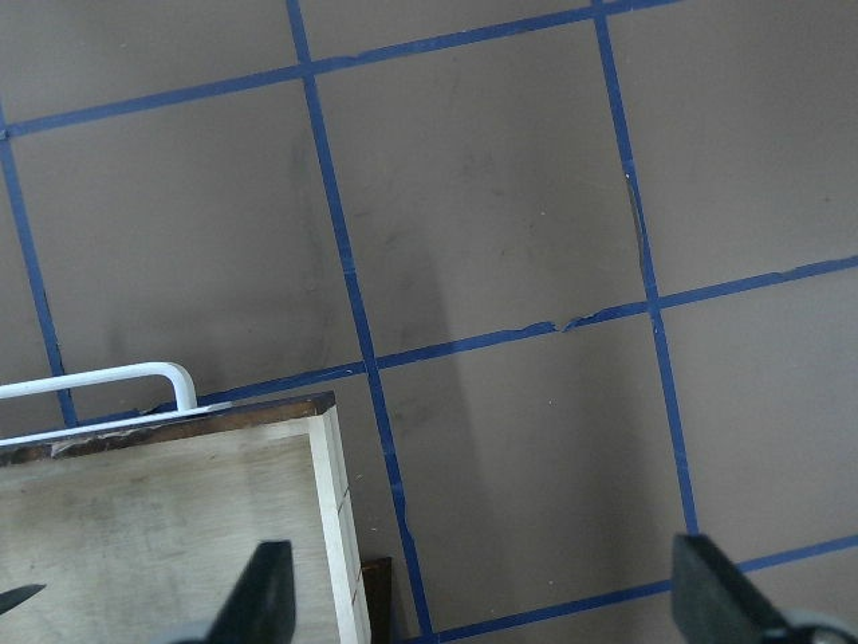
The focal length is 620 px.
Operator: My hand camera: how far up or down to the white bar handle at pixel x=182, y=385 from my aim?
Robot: Up 4 mm
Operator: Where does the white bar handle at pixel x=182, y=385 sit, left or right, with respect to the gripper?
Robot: Left
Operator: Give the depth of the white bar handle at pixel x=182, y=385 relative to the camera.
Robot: Approximately 356 mm
